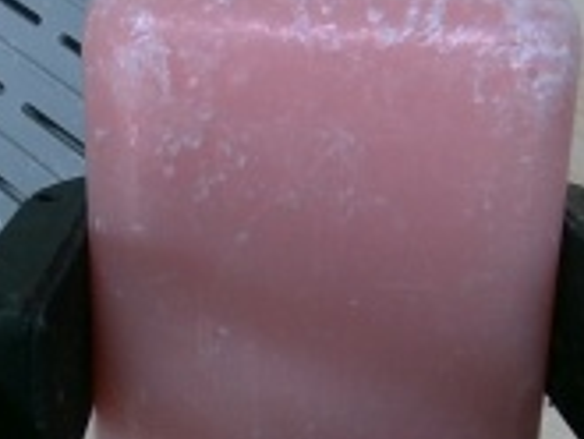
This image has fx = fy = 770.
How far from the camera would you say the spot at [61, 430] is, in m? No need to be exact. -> That's 0.08m.
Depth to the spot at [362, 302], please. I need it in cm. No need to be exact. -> Depth: 8cm.
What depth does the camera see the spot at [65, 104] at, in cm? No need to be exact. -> Roughly 16cm from the viewpoint.
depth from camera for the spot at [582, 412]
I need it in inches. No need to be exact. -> Roughly 3in.
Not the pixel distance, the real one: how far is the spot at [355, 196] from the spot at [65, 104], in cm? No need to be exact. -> Close to 10cm.
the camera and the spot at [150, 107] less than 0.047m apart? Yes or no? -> no
